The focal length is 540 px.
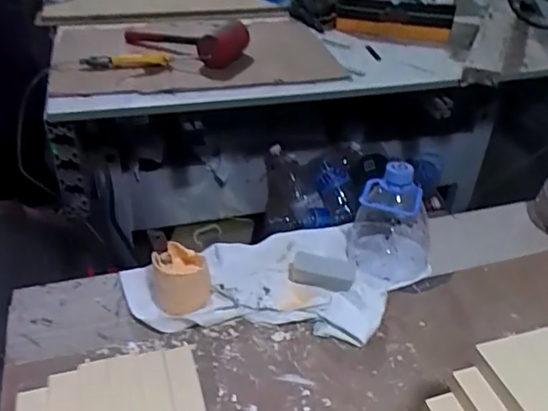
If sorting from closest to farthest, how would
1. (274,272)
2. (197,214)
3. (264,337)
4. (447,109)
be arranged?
(264,337)
(274,272)
(447,109)
(197,214)

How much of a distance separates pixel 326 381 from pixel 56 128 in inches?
35.38

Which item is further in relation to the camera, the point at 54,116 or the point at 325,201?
the point at 325,201

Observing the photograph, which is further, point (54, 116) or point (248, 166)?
point (248, 166)

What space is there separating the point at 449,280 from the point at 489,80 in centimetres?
69.2

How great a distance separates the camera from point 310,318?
585 mm

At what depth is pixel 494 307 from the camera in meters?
0.621

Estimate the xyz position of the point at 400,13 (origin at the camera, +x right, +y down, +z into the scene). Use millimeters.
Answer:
(329, -499, 1412)

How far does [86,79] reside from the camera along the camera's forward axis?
1.384 m

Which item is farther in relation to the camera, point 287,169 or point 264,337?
point 287,169

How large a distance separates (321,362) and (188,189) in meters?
1.256

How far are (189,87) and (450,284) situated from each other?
2.731 feet

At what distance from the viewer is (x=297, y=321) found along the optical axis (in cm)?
58.8

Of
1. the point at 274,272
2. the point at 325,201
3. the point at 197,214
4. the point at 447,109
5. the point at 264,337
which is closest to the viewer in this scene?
the point at 264,337

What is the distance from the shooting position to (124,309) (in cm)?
62.0

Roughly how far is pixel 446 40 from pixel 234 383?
1197 millimetres

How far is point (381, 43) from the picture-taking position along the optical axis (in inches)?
53.98

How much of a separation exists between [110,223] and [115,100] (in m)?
0.603

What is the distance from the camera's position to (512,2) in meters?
1.560

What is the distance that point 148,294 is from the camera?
647 mm

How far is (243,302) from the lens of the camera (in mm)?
594

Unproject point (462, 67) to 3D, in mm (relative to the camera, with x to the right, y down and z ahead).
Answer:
(427, -312, 1231)

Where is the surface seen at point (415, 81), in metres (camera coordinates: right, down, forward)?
(0.317, -0.279, 1.222)
